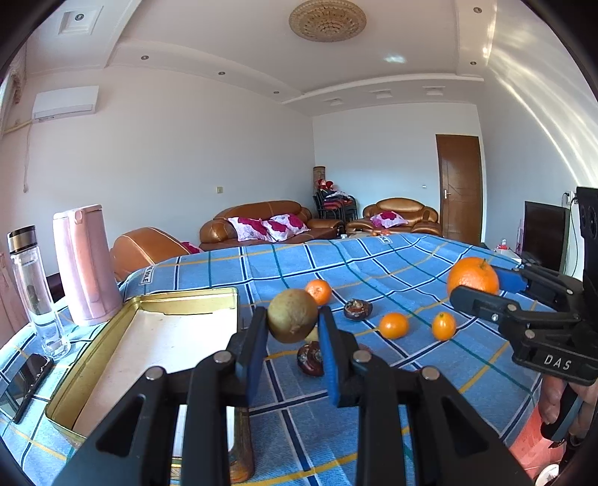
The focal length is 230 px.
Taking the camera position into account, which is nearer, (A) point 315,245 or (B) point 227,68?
(A) point 315,245

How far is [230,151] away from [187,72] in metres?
1.399

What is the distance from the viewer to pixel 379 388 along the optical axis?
0.060 meters

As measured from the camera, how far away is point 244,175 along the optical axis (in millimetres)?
3208

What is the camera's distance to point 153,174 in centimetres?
212.5

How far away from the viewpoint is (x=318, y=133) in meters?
4.452

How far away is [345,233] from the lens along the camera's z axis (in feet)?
11.756

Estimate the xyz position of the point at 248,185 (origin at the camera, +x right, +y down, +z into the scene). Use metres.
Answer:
(-0.664, -1.053, 3.291)

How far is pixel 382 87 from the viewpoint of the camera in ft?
9.340

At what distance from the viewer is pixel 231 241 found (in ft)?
8.220

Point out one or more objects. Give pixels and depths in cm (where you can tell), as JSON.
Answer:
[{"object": "clear bottle", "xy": [34, 291]}, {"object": "green-brown round fruit", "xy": [292, 315], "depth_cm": 10.7}, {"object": "pink kettle", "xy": [85, 265]}, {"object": "blue checked tablecloth", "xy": [374, 268], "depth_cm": 50.7}, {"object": "phone", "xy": [23, 385]}, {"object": "gold tin tray", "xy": [150, 332], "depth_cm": 28.9}]

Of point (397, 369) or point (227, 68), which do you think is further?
point (227, 68)

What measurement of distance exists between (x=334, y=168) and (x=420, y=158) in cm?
178.2

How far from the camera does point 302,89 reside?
10.687ft

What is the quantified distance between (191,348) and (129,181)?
247.0 centimetres

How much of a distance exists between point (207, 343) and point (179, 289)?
0.207 meters

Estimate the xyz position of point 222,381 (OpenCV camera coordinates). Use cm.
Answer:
(-2.4, 4.3, 6.8)

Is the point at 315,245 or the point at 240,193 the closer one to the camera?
the point at 315,245
